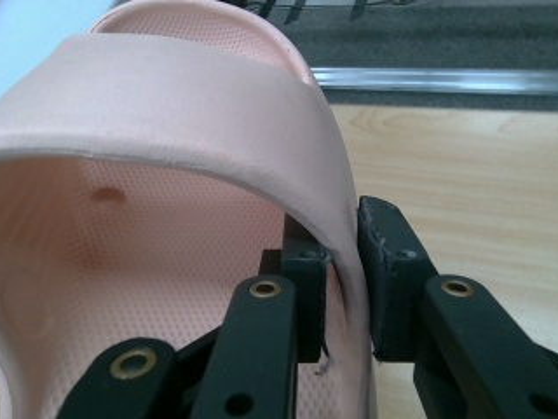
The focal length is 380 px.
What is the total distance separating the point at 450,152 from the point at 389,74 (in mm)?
998

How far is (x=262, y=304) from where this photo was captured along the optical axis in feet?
0.222

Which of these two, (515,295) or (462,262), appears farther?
(462,262)

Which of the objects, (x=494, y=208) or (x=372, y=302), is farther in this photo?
(x=494, y=208)

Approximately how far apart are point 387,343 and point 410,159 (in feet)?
0.824

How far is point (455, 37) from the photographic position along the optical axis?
1.183 m

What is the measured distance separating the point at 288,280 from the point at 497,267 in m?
0.226

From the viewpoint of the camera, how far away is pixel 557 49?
1.045 meters

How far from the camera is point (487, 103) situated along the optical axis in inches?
40.68

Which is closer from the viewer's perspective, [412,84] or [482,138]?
[482,138]

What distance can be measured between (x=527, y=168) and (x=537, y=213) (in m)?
0.038

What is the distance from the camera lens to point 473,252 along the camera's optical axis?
0.255 metres

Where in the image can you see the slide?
[156,175]

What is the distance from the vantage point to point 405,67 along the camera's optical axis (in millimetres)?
1188

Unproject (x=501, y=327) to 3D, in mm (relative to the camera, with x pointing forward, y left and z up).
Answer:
(58, -36, -19)

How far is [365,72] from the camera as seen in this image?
1.225m

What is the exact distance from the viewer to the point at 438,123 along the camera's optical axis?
312 mm

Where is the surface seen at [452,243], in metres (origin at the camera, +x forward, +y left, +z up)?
(0.263, -0.125, -0.024)
